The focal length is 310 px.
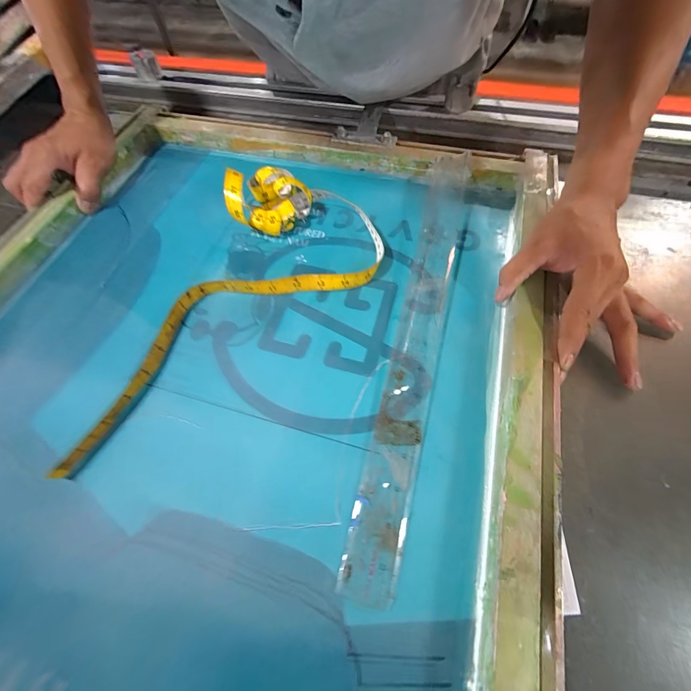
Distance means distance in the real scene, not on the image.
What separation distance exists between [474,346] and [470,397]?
50mm

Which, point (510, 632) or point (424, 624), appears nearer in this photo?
point (510, 632)

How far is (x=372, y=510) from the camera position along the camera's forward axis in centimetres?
22.5

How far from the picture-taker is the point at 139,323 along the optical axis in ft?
1.024

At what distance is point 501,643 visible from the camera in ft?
0.569

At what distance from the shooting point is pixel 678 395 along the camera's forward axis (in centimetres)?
25.6

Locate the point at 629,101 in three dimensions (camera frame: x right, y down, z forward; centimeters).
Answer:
(23.9, -20.5, 25.9)

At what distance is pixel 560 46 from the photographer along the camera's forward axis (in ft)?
6.289

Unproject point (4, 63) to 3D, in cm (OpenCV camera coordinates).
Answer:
(-46.8, -38.7, 42.3)

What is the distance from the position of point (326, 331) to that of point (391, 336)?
2.45 inches

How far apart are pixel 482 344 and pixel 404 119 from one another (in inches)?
13.44

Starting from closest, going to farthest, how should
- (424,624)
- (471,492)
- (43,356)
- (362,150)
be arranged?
(424,624), (471,492), (43,356), (362,150)

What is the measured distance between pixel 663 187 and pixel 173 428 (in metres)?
0.612

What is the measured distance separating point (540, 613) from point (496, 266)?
0.927 feet

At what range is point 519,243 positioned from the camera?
313 millimetres

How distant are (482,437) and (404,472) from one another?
70 millimetres

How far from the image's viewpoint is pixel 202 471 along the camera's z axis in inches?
9.70

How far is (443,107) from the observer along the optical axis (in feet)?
1.364

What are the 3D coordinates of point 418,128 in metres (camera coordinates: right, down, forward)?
(0.100, -0.300, 0.426)

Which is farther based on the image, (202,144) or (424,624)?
(202,144)

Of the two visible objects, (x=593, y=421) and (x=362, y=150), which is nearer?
(x=593, y=421)

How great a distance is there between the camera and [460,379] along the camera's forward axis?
0.271 meters

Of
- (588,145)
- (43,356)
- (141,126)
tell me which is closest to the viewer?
(588,145)
